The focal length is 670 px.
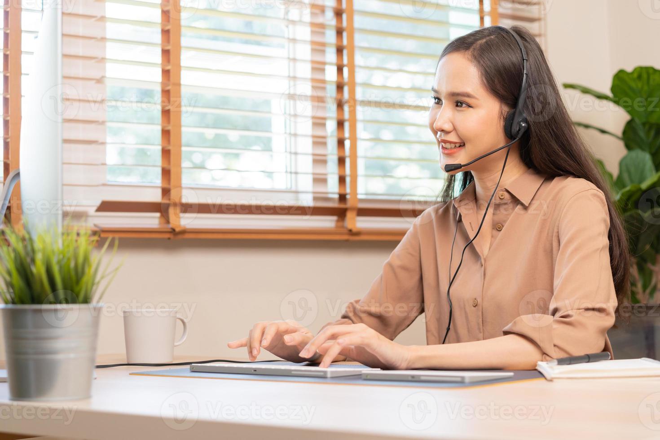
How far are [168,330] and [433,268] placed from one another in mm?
628

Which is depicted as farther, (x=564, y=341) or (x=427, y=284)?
(x=427, y=284)

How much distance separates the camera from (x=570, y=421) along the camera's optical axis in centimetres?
55

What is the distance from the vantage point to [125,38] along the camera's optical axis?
2078 millimetres

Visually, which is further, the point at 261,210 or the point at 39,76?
the point at 261,210

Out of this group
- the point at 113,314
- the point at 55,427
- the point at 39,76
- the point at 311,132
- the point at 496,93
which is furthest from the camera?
the point at 311,132

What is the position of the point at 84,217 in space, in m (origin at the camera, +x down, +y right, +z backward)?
(-0.01, -0.72, -1.96)

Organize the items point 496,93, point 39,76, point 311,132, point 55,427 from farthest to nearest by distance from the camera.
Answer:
1. point 311,132
2. point 496,93
3. point 39,76
4. point 55,427

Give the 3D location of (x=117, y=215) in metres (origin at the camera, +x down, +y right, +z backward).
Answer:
(-0.01, -0.63, -1.99)

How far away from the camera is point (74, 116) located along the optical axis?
196 centimetres

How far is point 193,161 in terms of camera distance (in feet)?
7.07

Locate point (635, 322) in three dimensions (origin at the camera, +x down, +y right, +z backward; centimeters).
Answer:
(29, 87, -191)

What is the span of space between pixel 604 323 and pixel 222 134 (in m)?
1.43

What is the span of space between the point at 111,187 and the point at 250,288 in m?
0.54

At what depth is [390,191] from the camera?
248cm

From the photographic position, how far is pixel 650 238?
99.6 inches

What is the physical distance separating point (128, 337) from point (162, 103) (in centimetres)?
98

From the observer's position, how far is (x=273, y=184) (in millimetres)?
2305

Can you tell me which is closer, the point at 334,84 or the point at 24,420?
the point at 24,420

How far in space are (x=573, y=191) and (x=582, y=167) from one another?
0.45ft

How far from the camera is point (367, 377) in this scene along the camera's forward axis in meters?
0.88

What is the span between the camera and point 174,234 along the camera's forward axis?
6.61 feet

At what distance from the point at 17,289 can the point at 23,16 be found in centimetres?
154
